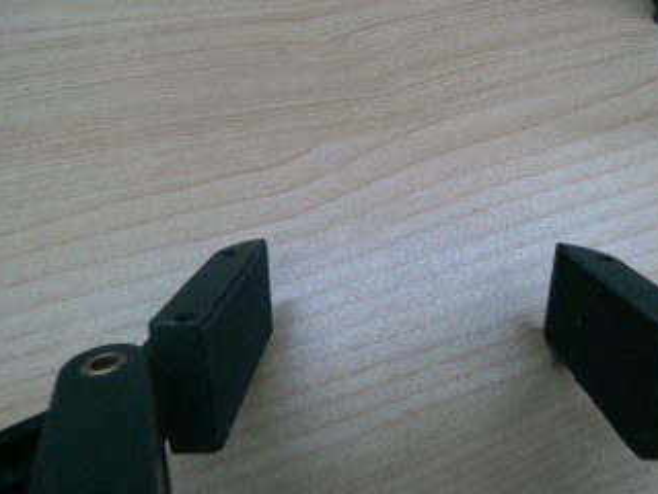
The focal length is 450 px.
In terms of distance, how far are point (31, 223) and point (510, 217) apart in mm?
136

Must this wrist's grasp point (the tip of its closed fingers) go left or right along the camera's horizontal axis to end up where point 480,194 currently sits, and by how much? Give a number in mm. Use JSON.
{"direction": "right", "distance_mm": 25}

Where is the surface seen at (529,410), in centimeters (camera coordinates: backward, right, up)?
(-10.0, 4.7, -3.8)

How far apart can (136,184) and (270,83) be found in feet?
0.18

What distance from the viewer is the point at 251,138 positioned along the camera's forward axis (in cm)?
14.3

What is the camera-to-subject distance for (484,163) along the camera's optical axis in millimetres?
132

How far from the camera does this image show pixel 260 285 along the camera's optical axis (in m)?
0.09

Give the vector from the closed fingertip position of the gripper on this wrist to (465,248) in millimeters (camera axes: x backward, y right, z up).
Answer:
(-8, 19, 7)

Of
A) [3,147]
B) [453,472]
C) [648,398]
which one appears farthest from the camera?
[3,147]

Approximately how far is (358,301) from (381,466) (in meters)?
0.04

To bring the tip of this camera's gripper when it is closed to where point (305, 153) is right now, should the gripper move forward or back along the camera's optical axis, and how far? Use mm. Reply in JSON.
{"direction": "forward", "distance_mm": 26}

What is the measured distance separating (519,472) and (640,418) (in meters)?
0.04

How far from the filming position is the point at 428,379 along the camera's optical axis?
105mm

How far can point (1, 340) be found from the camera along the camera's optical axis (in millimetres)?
117

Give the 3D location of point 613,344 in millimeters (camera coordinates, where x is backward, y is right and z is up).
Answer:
(-71, 48, -16)

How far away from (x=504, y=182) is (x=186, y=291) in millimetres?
96

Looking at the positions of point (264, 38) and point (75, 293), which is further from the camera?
point (264, 38)

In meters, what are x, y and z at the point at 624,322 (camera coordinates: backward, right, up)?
(-0.068, 0.048, -0.012)

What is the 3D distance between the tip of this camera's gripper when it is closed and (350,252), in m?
0.02

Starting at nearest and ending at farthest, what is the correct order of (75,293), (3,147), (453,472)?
(453,472) → (75,293) → (3,147)

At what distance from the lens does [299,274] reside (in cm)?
12.0

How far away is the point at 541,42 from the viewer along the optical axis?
0.16 m

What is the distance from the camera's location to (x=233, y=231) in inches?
5.03

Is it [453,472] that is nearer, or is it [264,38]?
[453,472]

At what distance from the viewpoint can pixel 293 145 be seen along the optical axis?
0.14m

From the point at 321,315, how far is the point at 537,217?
67mm
